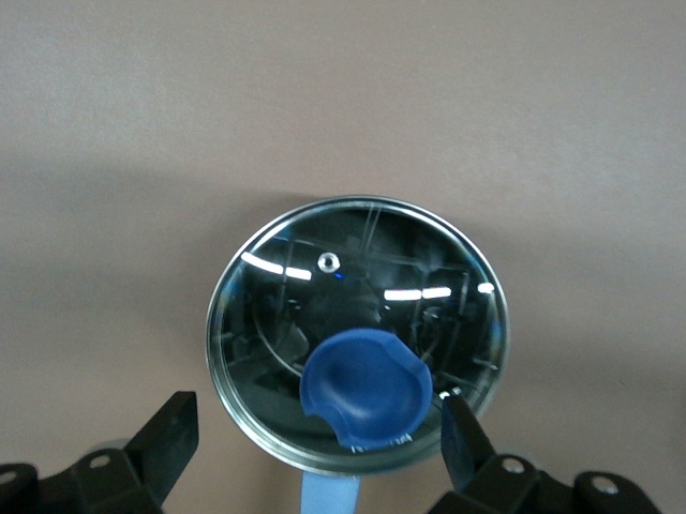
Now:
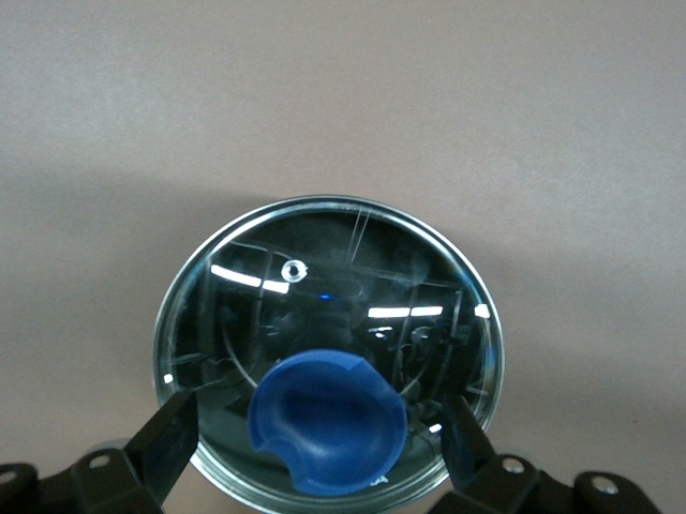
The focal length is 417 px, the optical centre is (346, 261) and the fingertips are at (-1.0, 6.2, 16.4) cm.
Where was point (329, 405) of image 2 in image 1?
[366, 375]
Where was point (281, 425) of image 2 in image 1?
[327, 393]
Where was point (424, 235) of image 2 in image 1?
[439, 226]
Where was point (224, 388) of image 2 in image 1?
[253, 362]
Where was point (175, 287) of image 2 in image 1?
[224, 279]
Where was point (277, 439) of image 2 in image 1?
[323, 404]
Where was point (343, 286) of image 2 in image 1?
[368, 273]
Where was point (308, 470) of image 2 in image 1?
[349, 428]
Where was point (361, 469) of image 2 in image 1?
[394, 426]
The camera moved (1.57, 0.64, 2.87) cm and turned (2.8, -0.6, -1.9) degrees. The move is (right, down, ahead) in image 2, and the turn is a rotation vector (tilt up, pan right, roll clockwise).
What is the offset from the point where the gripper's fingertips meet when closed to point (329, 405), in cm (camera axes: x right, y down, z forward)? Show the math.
Same point in image 1: (366, 375)
Lens distortion: small
Without the rotation = (366, 375) rotated by (-2.8, 0.6, 1.9) degrees = (367, 398)
Parallax in x = 367 - 329 = 38 px
Pixels from centre = 367 - 346 = 21 px
Depth = (focal length * move right - pixels from centre * move ahead) / parallax = (417 * 1.57 - 21 * 2.87) / 38 = (654.69 - 60.27) / 38 = 594.42 / 38 = 15.6 cm
Right of the camera = (x - centre x) * depth / focal length = (329 - 346) * 15.6 / 417 = -0.6 cm
Down from the camera = (y - centre y) * depth / focal length = (405 - 261) * 15.6 / 417 = 5.4 cm
Offset = (right, down, depth) - fingertips = (-0.6, 5.4, 15.6) - (-1.0, 6.2, 16.4) = (0.4, -0.8, -0.8) cm
Between the fingers? yes
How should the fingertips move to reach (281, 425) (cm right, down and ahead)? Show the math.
Same point in image 1: (327, 393)
Lens distortion: small
Without the rotation = (327, 393) rotated by (-2.8, 0.6, 1.9) degrees = (326, 415)
Parallax in x = 326 - 281 = 45 px
Pixels from centre = 326 - 346 = -20 px
Depth = (focal length * move right - pixels from centre * move ahead) / parallax = (417 * 1.57 - (-20) * 2.87) / 45 = (654.69 - (-57.4)) / 45 = 712.09 / 45 = 15.8 cm
Right of the camera = (x - centre x) * depth / focal length = (281 - 346) * 15.8 / 417 = -2.5 cm
Down from the camera = (y - centre y) * depth / focal length = (425 - 261) * 15.8 / 417 = 6.2 cm
Offset = (right, down, depth) - fingertips = (-2.5, 6.2, 15.8) - (-1.0, 6.2, 16.4) = (-1.5, 0.0, -0.6) cm
Between the fingers? yes
